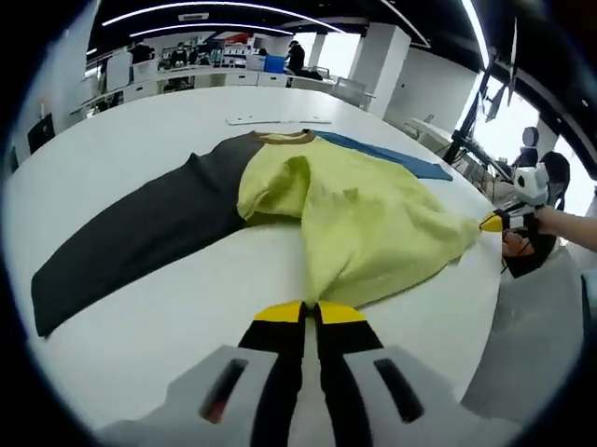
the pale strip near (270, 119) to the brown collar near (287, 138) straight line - 5.2 inches
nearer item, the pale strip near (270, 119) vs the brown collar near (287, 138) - The brown collar
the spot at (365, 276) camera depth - 5.8 inches
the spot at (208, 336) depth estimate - 4.2 inches
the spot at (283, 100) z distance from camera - 25.1 inches
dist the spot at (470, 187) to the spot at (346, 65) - 205.5 inches
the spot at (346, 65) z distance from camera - 155.0 inches
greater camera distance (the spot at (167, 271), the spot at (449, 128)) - The spot at (449, 128)
